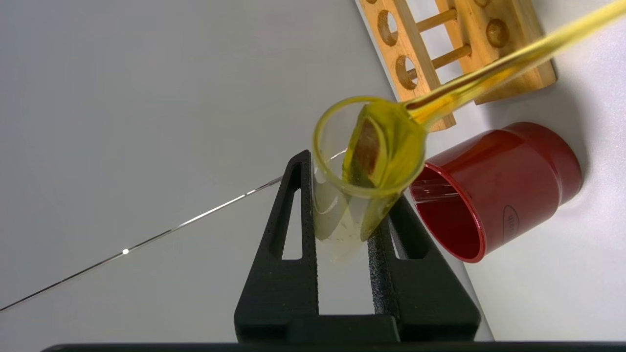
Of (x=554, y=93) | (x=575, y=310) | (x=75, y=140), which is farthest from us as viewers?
(x=75, y=140)

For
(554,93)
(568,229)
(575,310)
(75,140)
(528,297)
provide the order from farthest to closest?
(75,140)
(528,297)
(575,310)
(568,229)
(554,93)

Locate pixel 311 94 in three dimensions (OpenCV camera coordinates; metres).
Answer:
(0.002, -0.101, 0.404)

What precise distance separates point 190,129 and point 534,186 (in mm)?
352

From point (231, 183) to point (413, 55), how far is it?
0.279 meters

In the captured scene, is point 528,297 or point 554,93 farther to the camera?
point 528,297

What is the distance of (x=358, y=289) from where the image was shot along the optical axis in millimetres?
430

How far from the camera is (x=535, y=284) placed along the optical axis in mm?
319

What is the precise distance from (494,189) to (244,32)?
1.082 ft

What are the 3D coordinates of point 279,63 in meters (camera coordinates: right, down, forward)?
(-0.038, -0.138, 0.396)

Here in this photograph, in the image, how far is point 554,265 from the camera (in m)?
0.282

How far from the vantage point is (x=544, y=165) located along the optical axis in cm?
20.9

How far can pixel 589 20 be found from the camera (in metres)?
0.174

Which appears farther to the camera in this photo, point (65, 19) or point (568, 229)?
point (65, 19)

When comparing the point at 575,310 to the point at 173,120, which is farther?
the point at 173,120

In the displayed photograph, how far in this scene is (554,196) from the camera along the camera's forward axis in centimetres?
21.0

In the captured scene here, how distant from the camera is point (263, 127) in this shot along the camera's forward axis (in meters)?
0.399

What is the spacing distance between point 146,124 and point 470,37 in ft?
1.158

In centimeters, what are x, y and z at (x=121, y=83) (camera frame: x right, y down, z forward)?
(-22.5, -10.8, 37.3)

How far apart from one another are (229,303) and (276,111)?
257mm

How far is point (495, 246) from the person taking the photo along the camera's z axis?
0.208 m

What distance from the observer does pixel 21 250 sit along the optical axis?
1.221ft

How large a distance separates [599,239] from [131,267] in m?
0.469
